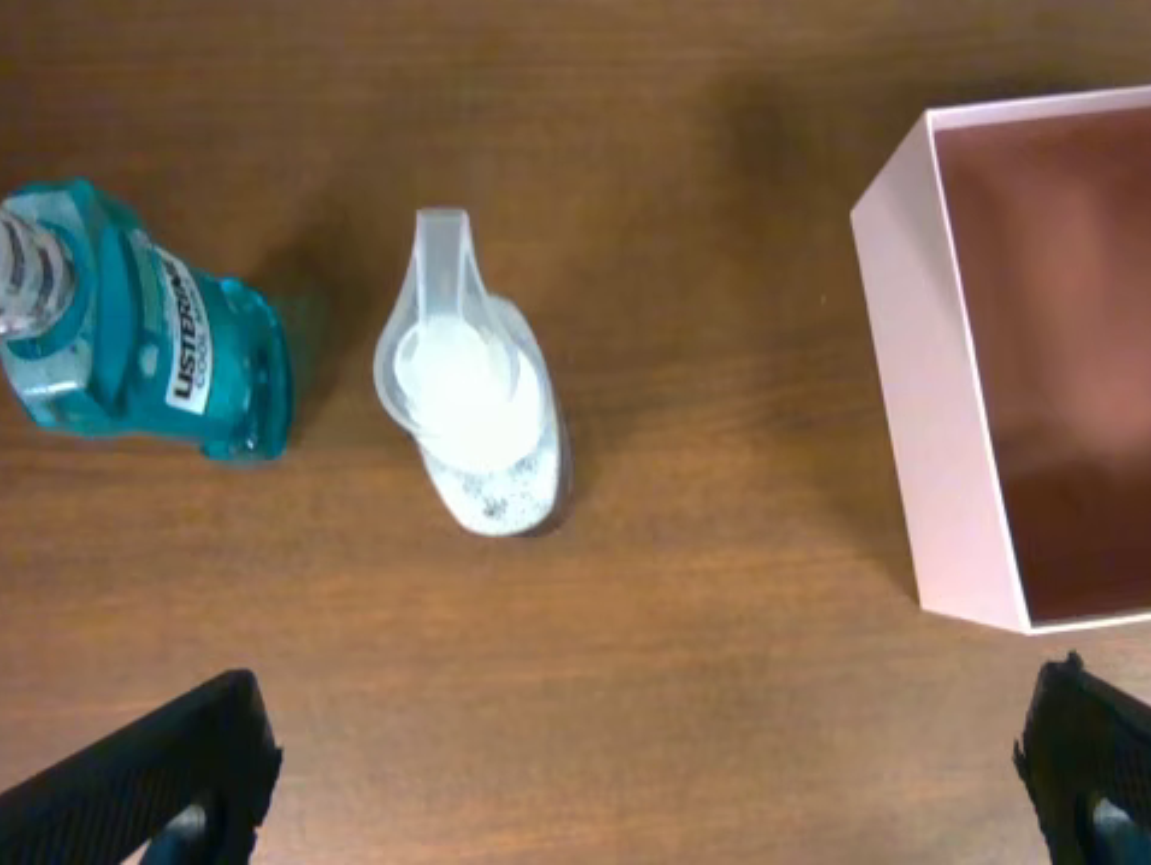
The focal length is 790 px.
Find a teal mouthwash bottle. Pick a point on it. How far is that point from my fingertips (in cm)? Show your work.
Where the fingertips would meet: at (647, 710), depth ≈ 9.5 cm
Teal mouthwash bottle: at (140, 338), depth ≈ 23.5 cm
Ahead = object depth - fingertip depth = 23.5 - 9.5 = 14.0 cm
Right of the fingertips ≈ -15.5 cm
Down from the fingertips ≈ -6.3 cm
Total distance = √(ahead² + right² + down²) = √(14.0² + (-15.5)² + (-6.3)²) = 21.8 cm
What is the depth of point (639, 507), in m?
0.355
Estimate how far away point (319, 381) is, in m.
0.356
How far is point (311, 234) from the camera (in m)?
0.365
